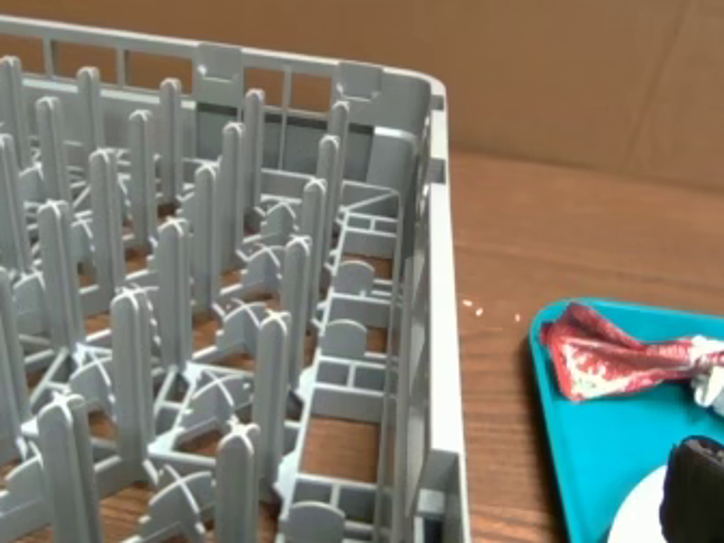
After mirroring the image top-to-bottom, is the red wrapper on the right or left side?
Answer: right
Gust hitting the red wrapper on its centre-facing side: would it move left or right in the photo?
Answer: right
